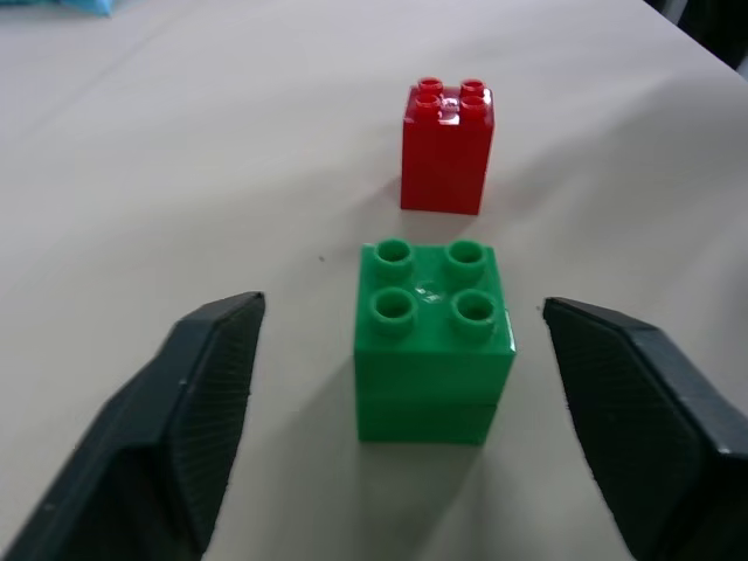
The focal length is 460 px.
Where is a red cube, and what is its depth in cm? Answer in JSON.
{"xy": [448, 123], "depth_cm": 16.2}
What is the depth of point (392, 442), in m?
0.115
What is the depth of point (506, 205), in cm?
19.1
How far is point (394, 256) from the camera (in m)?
0.106
